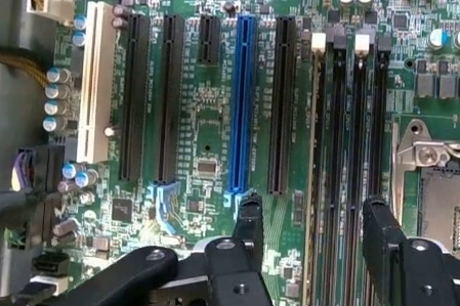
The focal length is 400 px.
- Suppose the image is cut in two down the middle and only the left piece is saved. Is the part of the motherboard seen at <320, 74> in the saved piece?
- no
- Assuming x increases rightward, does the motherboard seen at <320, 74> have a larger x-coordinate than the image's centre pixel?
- yes
